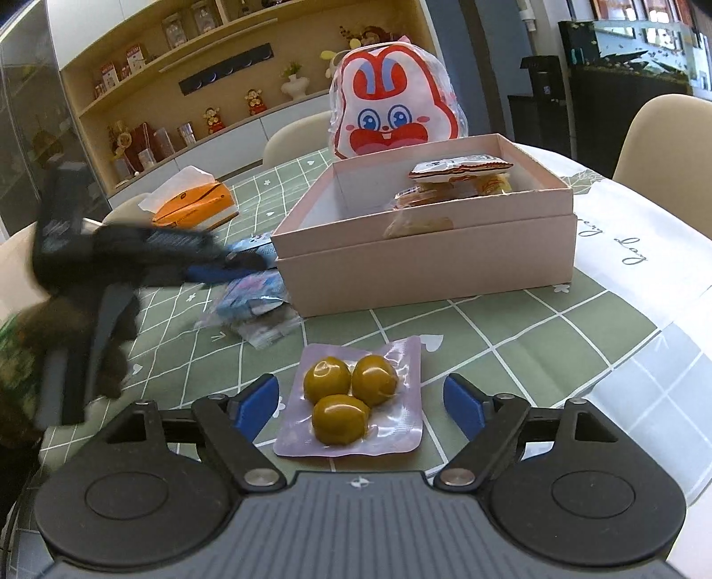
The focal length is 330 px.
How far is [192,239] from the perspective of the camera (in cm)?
19.4

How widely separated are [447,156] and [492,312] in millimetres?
217

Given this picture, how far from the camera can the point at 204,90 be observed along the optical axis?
1.265 meters

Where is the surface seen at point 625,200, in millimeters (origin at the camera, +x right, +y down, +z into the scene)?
(272, -103, 249)

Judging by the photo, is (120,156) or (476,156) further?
(120,156)

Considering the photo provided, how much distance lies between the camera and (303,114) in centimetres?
122.3

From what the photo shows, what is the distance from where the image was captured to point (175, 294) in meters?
0.364

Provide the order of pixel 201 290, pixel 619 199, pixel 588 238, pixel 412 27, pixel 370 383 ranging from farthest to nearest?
pixel 412 27 → pixel 201 290 → pixel 619 199 → pixel 588 238 → pixel 370 383

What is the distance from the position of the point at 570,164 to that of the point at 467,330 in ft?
1.036

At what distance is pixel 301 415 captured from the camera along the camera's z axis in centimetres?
17.4

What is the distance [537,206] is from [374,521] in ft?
0.609

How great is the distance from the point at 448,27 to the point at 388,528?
3.333m

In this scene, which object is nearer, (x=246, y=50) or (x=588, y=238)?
(x=588, y=238)

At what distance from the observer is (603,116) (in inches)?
53.78

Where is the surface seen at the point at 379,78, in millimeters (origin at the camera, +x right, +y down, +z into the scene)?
(29, -327, 411)

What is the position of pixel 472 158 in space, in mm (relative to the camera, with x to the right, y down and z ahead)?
(103, -129, 271)

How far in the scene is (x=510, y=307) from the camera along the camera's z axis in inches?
7.54

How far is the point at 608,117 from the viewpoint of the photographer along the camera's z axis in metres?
1.333

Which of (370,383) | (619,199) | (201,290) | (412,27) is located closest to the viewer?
(370,383)

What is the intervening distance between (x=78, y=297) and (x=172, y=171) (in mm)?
1371

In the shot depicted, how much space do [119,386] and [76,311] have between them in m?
0.066

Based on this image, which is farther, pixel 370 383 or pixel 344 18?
pixel 344 18

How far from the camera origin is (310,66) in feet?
4.248
